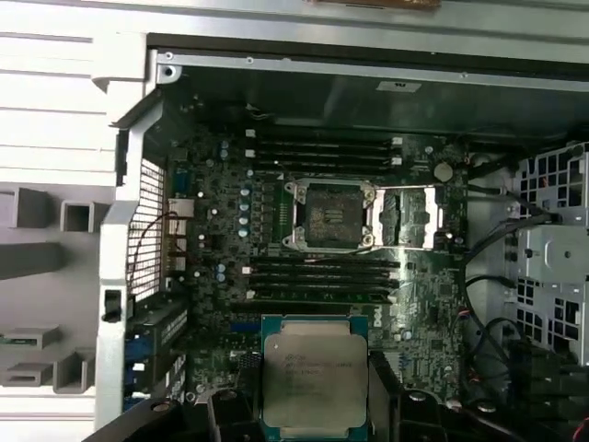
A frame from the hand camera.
**Question:** Please determine whether the cpu near (x=315, y=378) is closer to the camera than pixel (x=300, y=52).
**Answer:** Yes.

**Question:** How far away does pixel (x=102, y=109) sit from the point where this was shot? A rough figure will do.
**Answer:** 0.39 metres.

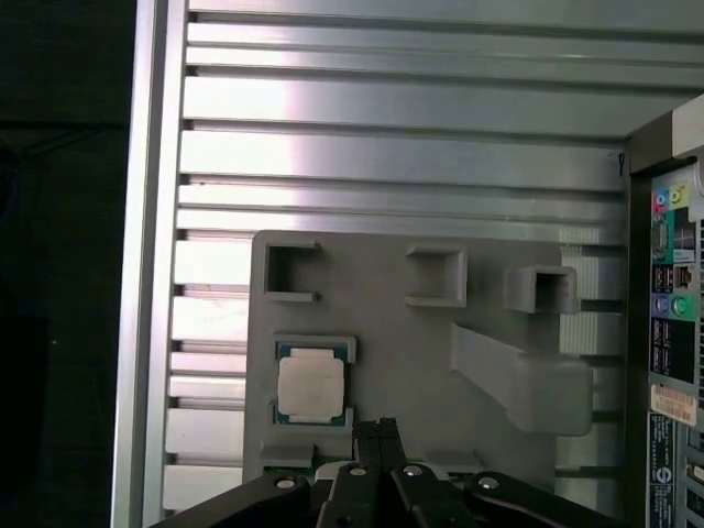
**Question:** How far away does pixel (x=92, y=70) sit from the point where this was shot? A rough figure will do.
**Answer:** 1.15 metres.

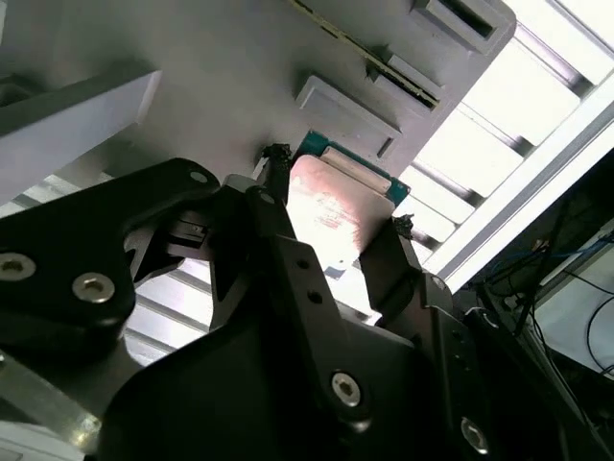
**Question:** How far away does pixel (x=278, y=98) sit from the point where this was shot? A rough figure will do.
**Answer:** 0.20 metres.

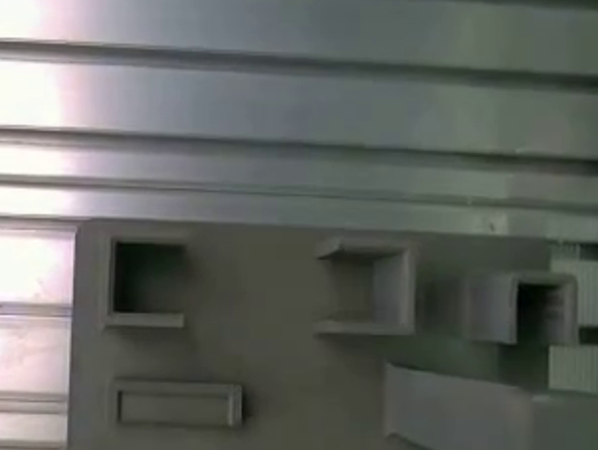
**Question:** How far away does pixel (x=4, y=78) sit from the point where this was shot? A rough figure will do.
**Answer:** 0.35 metres.

